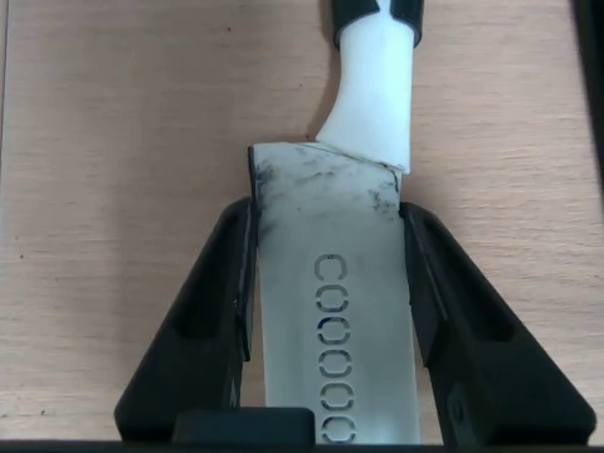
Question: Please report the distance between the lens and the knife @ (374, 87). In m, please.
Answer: approximately 0.118 m

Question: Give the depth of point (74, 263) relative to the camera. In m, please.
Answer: approximately 0.116 m

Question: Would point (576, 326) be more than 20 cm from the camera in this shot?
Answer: no

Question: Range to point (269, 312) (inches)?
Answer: approximately 4.7 in

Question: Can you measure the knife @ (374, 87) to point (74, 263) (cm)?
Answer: approximately 10.0 cm

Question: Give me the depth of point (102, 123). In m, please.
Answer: approximately 0.122 m

